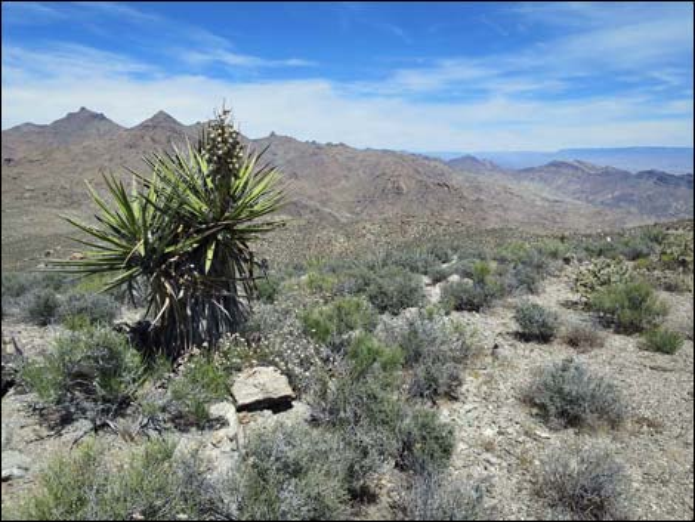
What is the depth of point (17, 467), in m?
3.658
